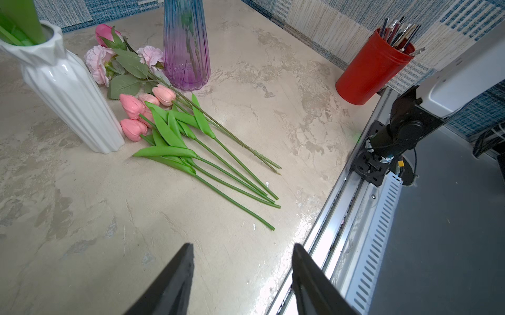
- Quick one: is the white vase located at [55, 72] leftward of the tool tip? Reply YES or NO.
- YES.
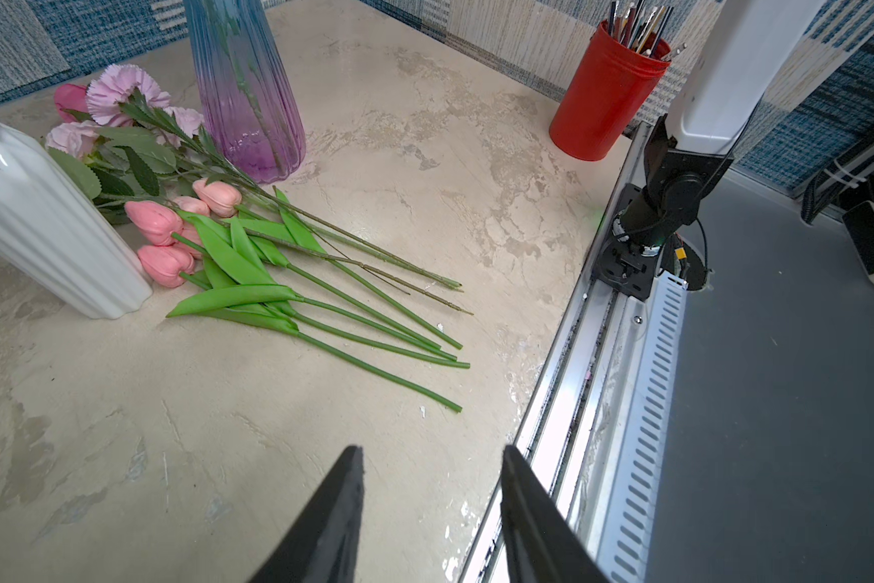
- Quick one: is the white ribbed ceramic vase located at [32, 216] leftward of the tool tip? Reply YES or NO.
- YES.
